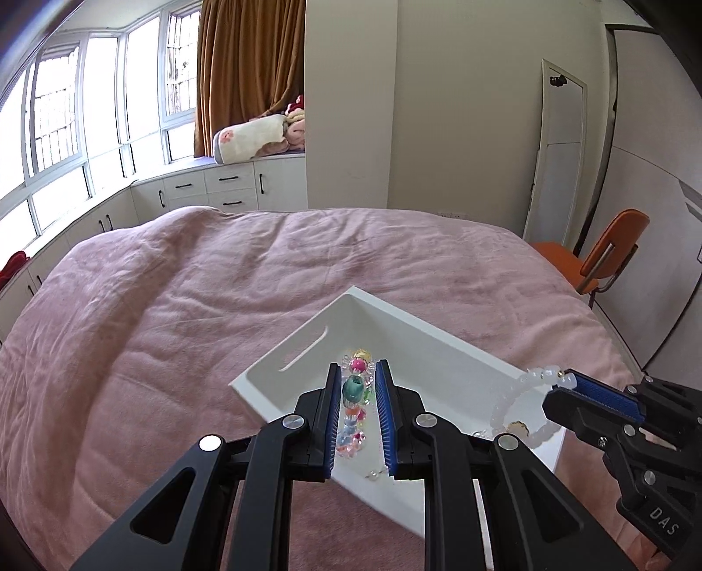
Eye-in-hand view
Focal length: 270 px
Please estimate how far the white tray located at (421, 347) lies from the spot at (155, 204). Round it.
204 centimeters.
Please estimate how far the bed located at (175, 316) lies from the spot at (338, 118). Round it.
102 centimeters.
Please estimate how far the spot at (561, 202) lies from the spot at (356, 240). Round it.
153 centimeters.
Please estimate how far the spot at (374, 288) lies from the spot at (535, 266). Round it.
40 centimeters.
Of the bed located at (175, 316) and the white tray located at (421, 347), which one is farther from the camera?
The bed.
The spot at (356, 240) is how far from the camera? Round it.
60 centimeters.
